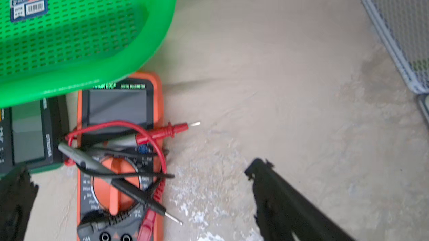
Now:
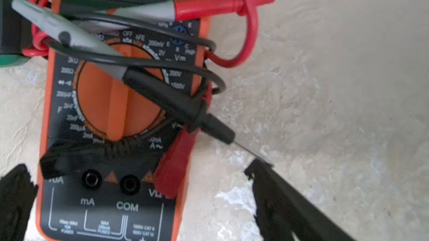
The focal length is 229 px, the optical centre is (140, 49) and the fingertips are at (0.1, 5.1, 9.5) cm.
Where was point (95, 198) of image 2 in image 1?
out of view
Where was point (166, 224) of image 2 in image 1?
out of view
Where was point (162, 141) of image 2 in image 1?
[141, 212]
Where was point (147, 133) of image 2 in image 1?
[132, 208]
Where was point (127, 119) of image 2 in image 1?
[119, 202]
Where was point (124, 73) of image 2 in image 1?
[110, 182]
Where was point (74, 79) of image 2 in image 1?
[91, 180]
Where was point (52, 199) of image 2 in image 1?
out of view
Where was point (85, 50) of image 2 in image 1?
[92, 171]
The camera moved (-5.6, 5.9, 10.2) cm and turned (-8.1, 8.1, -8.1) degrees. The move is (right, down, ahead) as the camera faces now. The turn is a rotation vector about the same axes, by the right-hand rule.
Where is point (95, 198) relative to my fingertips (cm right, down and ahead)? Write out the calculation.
In image 1: out of view, so can't triangulate
Depth by eye ≈ 11.1 cm
Right of the camera ≈ -2.2 cm
Down from the camera ≈ 6.8 cm
From the fingertips = (right, down, depth) - fingertips = (-2.2, 6.8, 11.1) - (0.1, 5.1, 9.5) = (-2.3, 1.7, 1.6) cm
Between the fingers? no
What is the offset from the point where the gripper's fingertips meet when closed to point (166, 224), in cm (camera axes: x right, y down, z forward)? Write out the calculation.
In image 1: out of view, so can't triangulate
Depth by eye ≈ 11.0 cm
Right of the camera ≈ 1.3 cm
Down from the camera ≈ 7.9 cm
From the fingertips = (right, down, depth) - fingertips = (1.3, 7.9, 11.0) - (0.1, 5.1, 9.5) = (1.2, 2.8, 1.5) cm
Between the fingers? no
